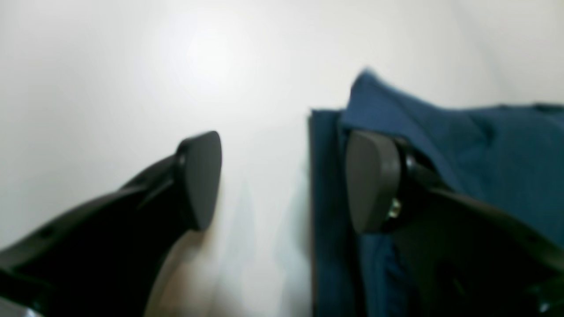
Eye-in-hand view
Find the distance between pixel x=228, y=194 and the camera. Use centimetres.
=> I'd estimate 14.6 centimetres.
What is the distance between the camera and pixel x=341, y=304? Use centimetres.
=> That's 15.3 centimetres.
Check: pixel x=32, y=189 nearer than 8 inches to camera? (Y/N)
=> Y.
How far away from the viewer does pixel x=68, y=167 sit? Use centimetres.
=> I'd say 12.4 centimetres.
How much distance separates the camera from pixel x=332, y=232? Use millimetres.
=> About 154 millimetres from the camera.
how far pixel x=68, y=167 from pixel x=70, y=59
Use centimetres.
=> Somewhere around 5.6 centimetres.
